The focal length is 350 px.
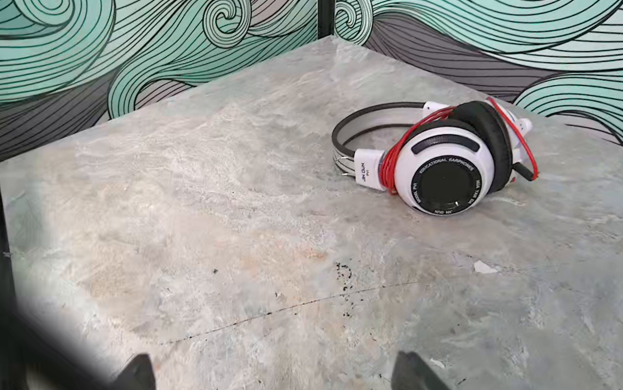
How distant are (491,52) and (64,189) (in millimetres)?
700

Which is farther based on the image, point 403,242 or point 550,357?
point 403,242

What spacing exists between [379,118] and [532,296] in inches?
11.26

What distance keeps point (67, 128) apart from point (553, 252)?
74.1 centimetres

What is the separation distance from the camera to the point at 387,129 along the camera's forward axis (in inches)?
21.80

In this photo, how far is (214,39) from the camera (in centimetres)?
70.1

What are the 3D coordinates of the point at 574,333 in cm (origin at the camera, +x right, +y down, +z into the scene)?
(22.1, 10.9, 33.7)

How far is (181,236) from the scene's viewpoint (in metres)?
0.406

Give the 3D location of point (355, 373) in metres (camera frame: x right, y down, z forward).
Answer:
(0.034, 0.137, 0.308)

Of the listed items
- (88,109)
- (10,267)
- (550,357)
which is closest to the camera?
(550,357)

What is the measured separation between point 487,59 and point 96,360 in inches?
26.93

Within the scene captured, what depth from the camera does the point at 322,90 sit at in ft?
2.120

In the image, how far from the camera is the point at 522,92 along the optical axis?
1.991ft

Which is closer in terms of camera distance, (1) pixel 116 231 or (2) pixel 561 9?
(1) pixel 116 231

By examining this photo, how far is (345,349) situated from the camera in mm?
322

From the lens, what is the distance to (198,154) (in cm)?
51.4

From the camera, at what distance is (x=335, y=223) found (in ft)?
1.384

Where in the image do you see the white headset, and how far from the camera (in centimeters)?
[447, 165], 37.1 centimeters
